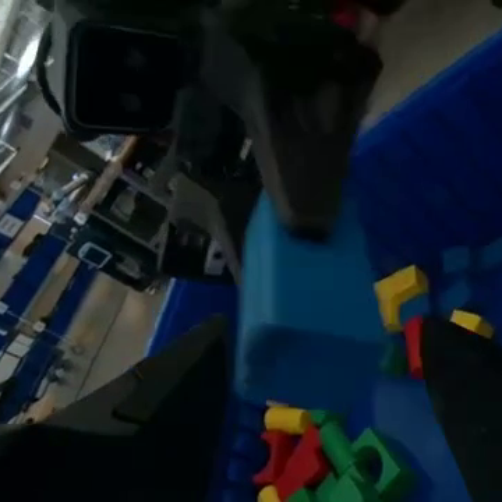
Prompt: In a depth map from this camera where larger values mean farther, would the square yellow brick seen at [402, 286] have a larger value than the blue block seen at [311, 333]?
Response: yes

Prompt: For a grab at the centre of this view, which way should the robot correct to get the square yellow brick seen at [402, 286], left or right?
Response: right

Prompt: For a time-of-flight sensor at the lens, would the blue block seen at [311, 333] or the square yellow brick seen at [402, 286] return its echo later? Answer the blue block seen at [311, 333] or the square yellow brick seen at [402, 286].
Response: the square yellow brick

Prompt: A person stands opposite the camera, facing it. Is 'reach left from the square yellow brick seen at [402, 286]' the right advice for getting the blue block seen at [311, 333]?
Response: no

